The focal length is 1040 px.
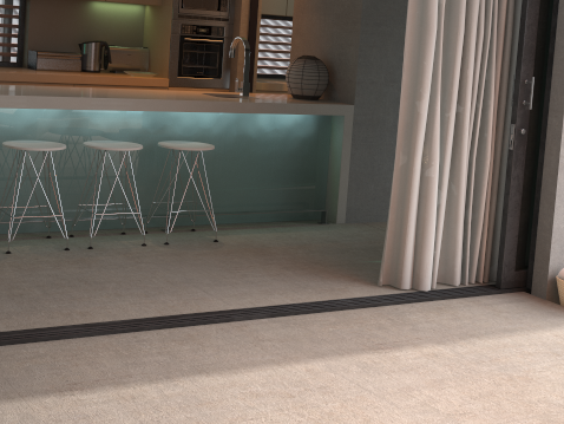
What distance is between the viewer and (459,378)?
463cm

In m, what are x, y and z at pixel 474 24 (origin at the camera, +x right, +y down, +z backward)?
(1.11, -1.08, -5.87)

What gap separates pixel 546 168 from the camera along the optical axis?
603 centimetres

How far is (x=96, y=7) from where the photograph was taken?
9367 millimetres

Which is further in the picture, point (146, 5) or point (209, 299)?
point (146, 5)

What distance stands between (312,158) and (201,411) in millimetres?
3975

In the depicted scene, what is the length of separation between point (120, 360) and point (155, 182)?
278 cm

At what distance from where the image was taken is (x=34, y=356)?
15.1ft

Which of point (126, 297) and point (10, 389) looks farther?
point (126, 297)

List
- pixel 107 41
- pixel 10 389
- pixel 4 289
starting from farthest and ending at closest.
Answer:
pixel 107 41, pixel 4 289, pixel 10 389

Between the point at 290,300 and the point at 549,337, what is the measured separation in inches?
53.9

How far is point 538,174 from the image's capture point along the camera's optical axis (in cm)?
611

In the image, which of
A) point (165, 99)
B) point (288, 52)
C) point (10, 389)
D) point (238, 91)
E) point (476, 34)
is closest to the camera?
point (10, 389)

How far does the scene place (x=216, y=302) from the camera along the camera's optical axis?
5.53m

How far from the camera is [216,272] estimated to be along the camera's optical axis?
6.17 metres

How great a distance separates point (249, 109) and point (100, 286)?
2089 mm

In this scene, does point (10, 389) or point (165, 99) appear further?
point (165, 99)

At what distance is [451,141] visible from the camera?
5976mm

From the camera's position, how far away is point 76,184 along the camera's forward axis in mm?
6978

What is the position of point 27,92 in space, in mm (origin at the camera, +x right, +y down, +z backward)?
(-1619, -767, -6754)

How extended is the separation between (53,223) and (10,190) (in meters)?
0.56

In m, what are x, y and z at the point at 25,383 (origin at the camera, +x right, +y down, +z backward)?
(-1.01, 0.67, -4.29)

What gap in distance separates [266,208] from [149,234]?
102cm
